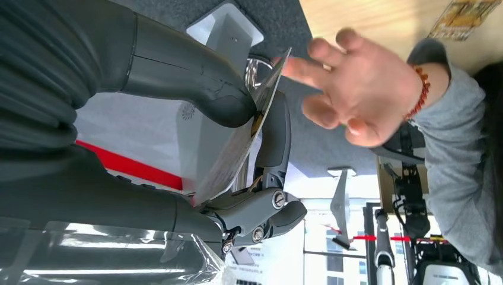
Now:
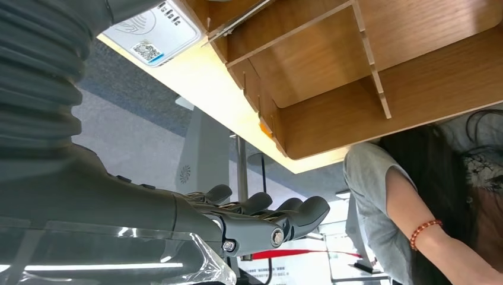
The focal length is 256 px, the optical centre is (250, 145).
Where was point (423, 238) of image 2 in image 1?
out of view
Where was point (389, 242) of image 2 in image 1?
[468, 204]
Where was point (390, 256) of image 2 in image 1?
[463, 221]
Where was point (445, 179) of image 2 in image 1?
out of view
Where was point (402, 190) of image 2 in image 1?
out of view
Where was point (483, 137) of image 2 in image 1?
out of view
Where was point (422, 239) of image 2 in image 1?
out of view
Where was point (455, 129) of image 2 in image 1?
out of view
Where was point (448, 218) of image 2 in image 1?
out of view
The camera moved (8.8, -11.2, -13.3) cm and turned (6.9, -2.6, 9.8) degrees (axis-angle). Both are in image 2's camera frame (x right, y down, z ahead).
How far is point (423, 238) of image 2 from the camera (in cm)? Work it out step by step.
In image 1: out of view, so can't triangulate
Estimated depth ≈ 35.6 cm
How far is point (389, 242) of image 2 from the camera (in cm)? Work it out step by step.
In image 1: (468, 204)
Lens distortion: small
Without the rotation = (468, 204) rotated by (-6.9, 2.6, -9.8) degrees = (506, 198)
Disparity in x = 506 - 389 = 117 px
Pixels from centre = 506 - 250 = 256 px
Depth = (focal length · move right - pixels from centre · move ahead) / disparity = (256 · 8.8 - 256 · (-13.3)) / 117 = (2252.8 - (-3404.8)) / 117 = 5657.6 / 117 = 48.4 cm
